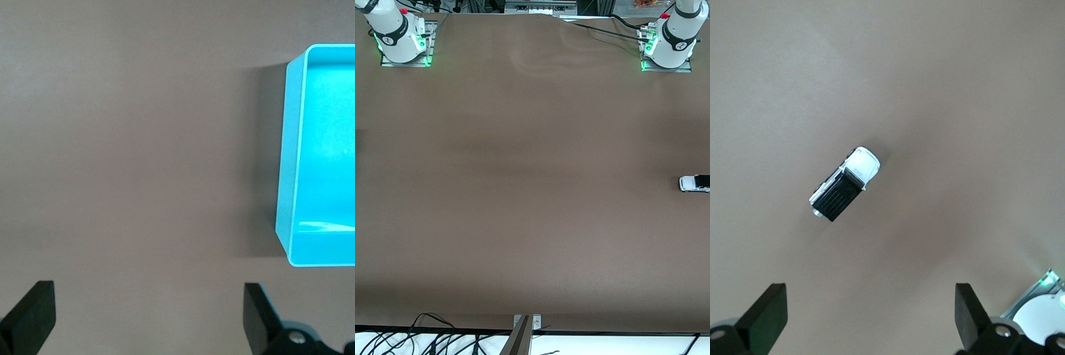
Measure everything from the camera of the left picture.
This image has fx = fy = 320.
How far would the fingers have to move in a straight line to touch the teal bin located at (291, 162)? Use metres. The teal bin located at (291, 162) is 0.340 m away.
